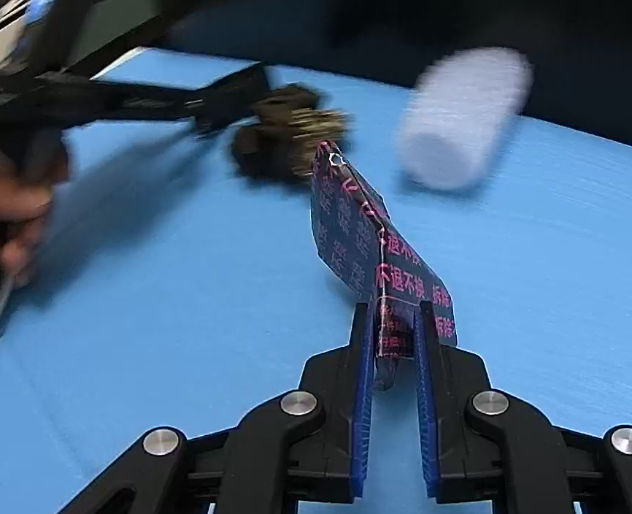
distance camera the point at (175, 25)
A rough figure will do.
42 centimetres
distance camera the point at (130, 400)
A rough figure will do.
18 centimetres
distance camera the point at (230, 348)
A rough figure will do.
19 centimetres
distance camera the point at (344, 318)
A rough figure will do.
18 centimetres
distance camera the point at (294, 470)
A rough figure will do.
7 centimetres
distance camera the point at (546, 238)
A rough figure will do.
18 centimetres
